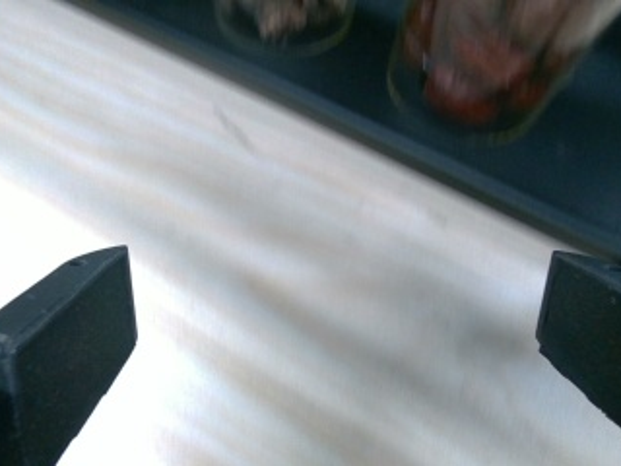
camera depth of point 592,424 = 13.5 centimetres
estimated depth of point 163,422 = 12.9 centimetres
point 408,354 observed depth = 14.2 centimetres
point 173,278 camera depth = 14.9 centimetres
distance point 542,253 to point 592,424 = 5.9 centimetres
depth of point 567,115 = 17.4 centimetres
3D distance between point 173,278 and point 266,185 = 5.1 centimetres
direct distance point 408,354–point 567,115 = 11.9 centimetres
